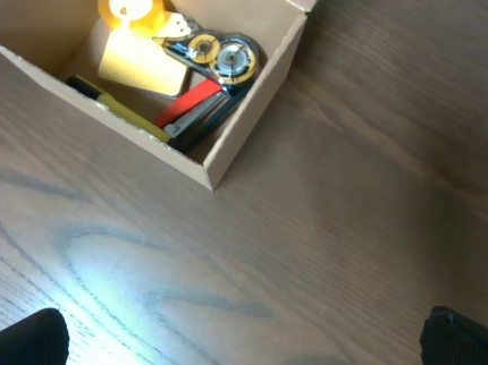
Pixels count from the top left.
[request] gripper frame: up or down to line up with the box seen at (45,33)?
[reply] up
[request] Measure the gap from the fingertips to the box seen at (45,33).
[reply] 31.4 centimetres
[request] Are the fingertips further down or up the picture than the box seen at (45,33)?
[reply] down
